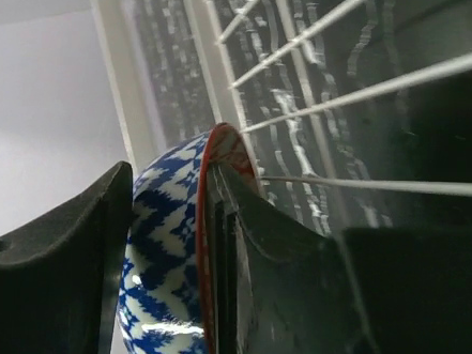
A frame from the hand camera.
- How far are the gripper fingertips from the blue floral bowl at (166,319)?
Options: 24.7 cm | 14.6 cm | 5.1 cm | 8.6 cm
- 5.1 cm
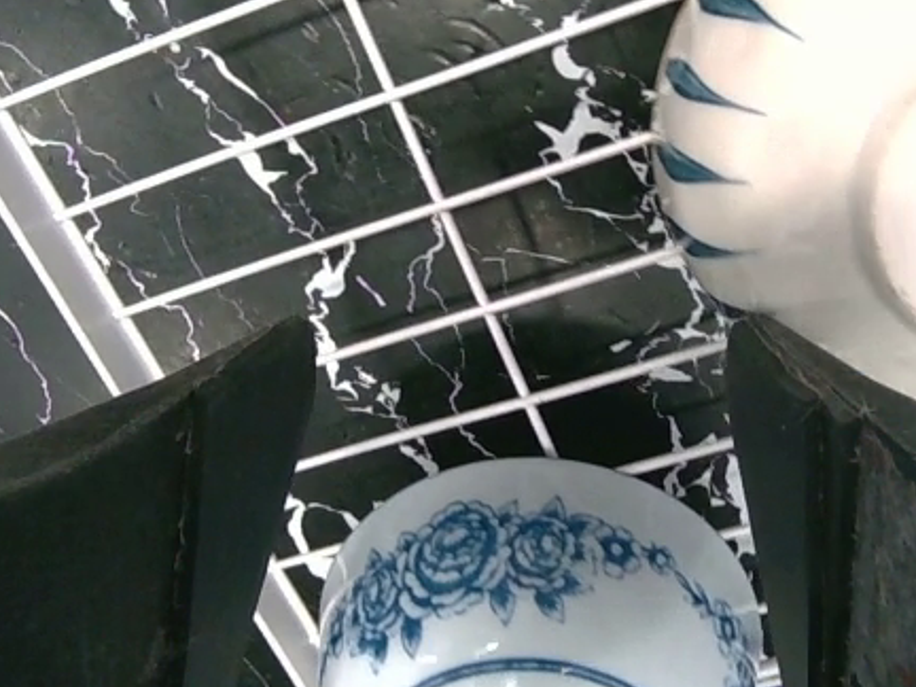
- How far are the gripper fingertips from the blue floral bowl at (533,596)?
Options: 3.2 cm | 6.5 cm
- 6.5 cm
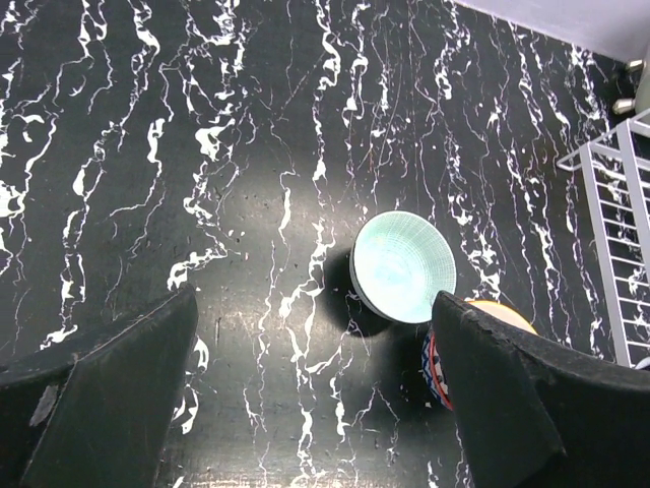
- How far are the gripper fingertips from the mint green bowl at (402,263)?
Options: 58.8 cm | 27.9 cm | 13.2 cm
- 27.9 cm
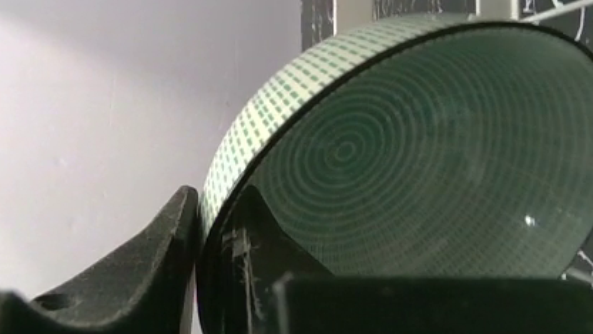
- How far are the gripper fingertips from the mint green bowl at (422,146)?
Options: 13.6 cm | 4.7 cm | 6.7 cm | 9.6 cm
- 6.7 cm
